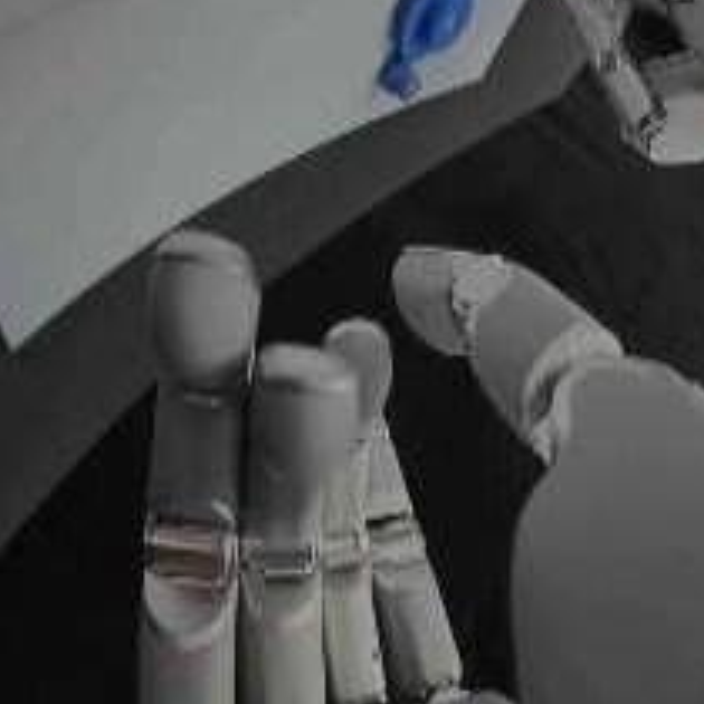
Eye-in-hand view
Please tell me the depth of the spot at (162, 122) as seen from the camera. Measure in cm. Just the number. 17.5
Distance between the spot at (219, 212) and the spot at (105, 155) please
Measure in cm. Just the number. 10.1
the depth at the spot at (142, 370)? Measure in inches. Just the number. 12.2
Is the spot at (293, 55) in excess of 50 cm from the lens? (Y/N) N
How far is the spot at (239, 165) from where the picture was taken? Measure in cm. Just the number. 23.7
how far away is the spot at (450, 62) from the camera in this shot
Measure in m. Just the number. 0.337
